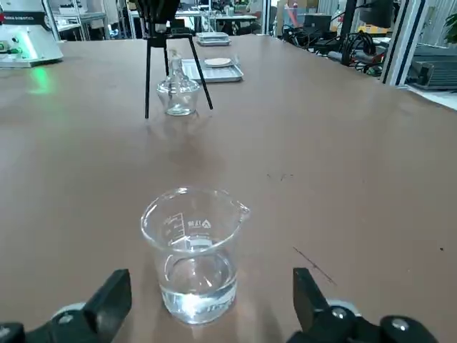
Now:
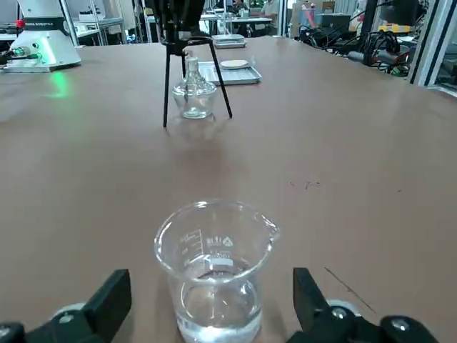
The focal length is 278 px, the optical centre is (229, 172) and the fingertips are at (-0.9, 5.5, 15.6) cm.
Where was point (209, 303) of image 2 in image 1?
[190, 275]
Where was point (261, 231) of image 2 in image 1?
[235, 213]
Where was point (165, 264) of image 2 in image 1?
[150, 238]
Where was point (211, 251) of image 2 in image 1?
[192, 233]
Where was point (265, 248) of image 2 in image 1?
[237, 225]
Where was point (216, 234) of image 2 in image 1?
[195, 217]
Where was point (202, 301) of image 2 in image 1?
[184, 274]
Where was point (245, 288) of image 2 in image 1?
[222, 263]
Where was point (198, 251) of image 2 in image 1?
[180, 232]
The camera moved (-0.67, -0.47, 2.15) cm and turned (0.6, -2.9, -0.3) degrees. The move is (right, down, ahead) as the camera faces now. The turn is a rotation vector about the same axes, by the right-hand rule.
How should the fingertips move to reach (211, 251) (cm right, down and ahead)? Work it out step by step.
In image 1: (192, 233)
Lens distortion: small
Corrected for the turn = (192, 233) rotated by (-0.6, 2.9, 0.3) degrees = (206, 236)
Shift in y = 236 - 251 = -15 px
Pixels from centre = 236 - 172 = 64 px
Depth = (focal length × move down - pixels from centre × move ahead) / shift = (278 × (-0.47) - 64 × 2.15) / (-15) = (-130.66 - 137.6) / (-15) = -268.26 / (-15) = 17.9 cm
Right of the camera = (x - centre x) × depth / focal length = (211 - 229) × 17.9 / 278 = -1.2 cm
Down from the camera = (y - centre y) × depth / focal length = (251 - 172) × 17.9 / 278 = 5.1 cm
Offset = (right, down, depth) - fingertips = (-1.2, 5.1, 17.9) - (-0.9, 5.5, 15.6) = (-0.3, -0.4, 2.3) cm
Between the fingers? no
